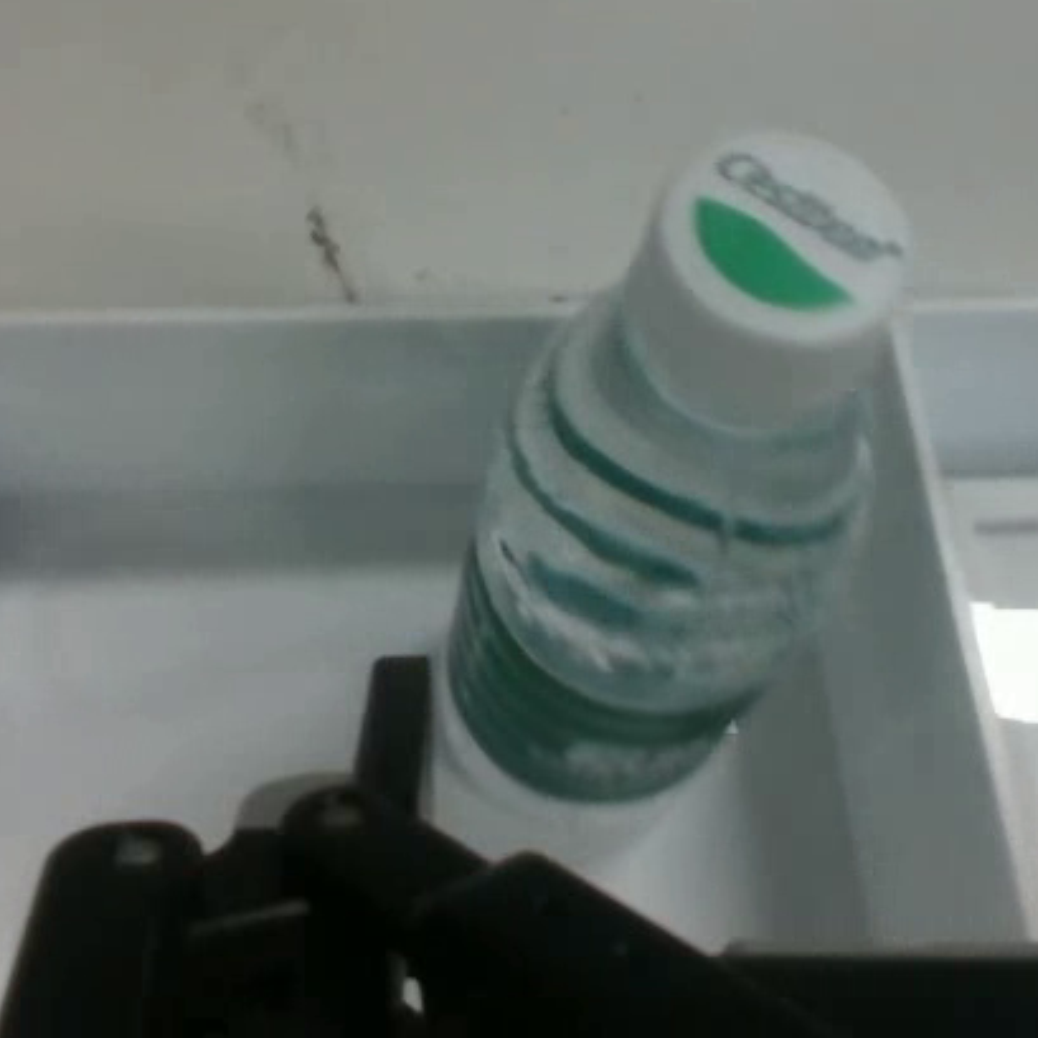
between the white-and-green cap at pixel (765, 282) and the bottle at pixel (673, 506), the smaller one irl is the white-and-green cap.
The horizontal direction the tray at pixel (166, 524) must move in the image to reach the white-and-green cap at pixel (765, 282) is right.
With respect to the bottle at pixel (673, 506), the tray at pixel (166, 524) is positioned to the left in the frame.
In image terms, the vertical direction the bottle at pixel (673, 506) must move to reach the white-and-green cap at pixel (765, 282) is up.
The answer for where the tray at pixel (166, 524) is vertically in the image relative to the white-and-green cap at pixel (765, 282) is down.
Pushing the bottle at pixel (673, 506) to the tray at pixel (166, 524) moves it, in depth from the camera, farther
